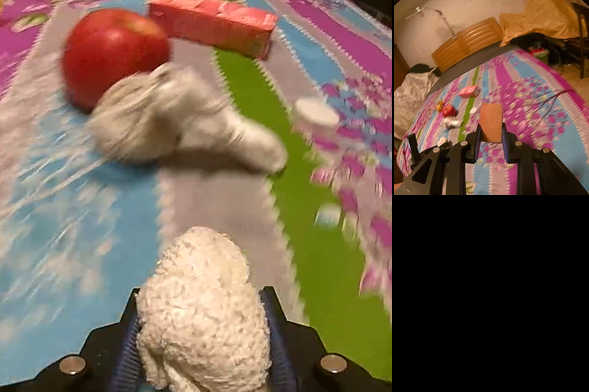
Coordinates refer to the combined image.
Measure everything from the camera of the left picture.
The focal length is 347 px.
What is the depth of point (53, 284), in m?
0.136
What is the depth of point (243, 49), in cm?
31.7
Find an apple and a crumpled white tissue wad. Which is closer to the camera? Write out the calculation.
Apple: pixel (115, 57), depth ≈ 19.2 cm
Crumpled white tissue wad: pixel (202, 312), depth ≈ 9.3 cm
Depths: 9.3 < 19.2
Answer: crumpled white tissue wad
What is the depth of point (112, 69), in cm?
19.4
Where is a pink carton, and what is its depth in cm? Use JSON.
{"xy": [213, 23], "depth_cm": 30.8}
